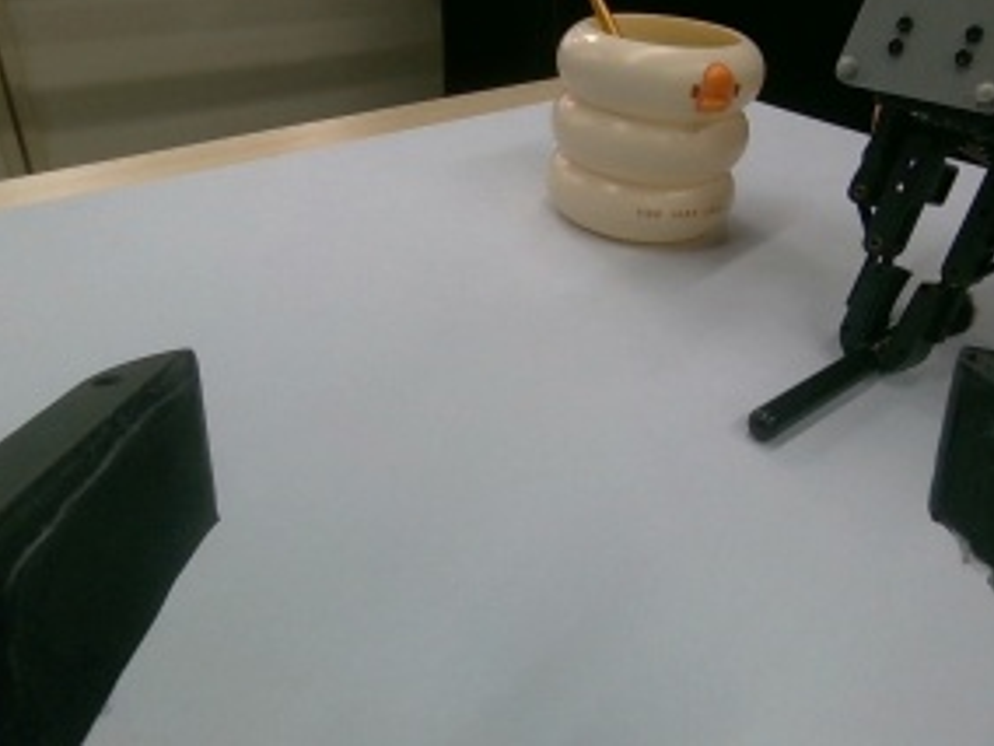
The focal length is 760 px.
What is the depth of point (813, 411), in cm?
28.1
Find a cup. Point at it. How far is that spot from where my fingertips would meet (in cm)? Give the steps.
Where the fingertips would meet: at (562, 371), depth ≈ 11.2 cm
Cup: at (659, 82), depth ≈ 34.3 cm
Forward = object depth - fingertip depth = 34.3 - 11.2 = 23.1 cm
Right of the fingertips ≈ 6.6 cm
Down from the fingertips ≈ -11.7 cm
Straight-line distance = √(forward² + right² + down²) = √(23.1² + 6.6² + (-11.7)²) = 26.7 cm
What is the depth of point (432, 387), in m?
0.28
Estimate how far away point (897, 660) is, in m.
0.20
